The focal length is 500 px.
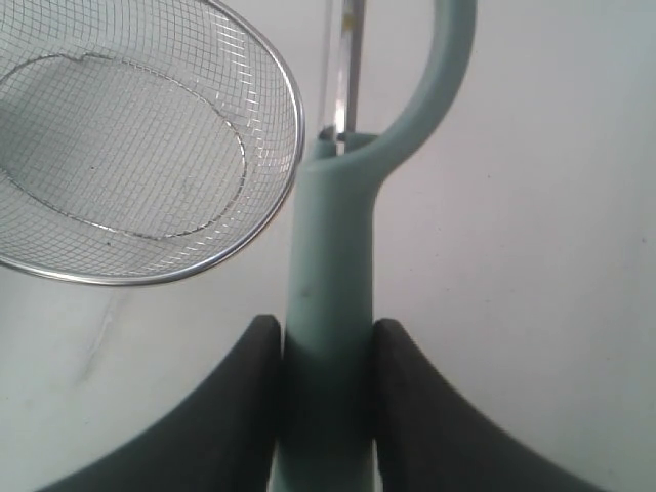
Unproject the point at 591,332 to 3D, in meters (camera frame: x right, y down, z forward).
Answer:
(0.171, 0.071, 0.329)

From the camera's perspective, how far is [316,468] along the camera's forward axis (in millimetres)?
76

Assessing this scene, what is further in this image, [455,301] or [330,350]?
[455,301]

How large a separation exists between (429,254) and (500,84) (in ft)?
0.472

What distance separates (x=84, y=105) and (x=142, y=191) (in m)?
0.090

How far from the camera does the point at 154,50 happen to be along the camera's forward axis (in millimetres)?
402

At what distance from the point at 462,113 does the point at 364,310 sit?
30.5 cm

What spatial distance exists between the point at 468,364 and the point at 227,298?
0.548 ft

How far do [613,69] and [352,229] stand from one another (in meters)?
0.364

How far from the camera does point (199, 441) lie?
67 millimetres

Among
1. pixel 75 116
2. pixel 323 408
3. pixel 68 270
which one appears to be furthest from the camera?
pixel 75 116

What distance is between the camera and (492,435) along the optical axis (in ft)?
0.223

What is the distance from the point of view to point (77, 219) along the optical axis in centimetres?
37.2

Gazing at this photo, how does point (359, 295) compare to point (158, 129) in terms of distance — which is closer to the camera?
point (359, 295)

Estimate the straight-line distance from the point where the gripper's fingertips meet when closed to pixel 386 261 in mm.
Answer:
234

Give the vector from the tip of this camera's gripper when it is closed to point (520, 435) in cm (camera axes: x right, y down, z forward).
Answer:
(11.8, 9.7, 19.5)

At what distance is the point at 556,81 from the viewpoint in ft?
1.251

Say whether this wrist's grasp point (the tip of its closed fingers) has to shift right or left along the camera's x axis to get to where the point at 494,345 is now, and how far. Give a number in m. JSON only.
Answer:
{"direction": "right", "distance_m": 0.108}

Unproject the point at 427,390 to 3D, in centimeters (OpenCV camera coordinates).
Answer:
(1.6, 2.7, 8.1)

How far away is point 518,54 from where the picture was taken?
0.390 meters

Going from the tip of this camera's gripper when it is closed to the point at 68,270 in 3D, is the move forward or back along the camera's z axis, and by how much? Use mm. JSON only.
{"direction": "forward", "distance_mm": 189}

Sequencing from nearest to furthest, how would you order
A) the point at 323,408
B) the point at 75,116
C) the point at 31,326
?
the point at 323,408 < the point at 31,326 < the point at 75,116

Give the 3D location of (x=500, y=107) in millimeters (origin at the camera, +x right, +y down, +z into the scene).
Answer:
(130, -86, 378)

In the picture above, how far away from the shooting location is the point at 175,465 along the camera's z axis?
2.45 inches

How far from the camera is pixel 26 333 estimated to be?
1.157 ft

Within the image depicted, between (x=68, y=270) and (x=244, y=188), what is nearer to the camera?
(x=68, y=270)

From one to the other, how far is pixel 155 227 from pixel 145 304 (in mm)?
56
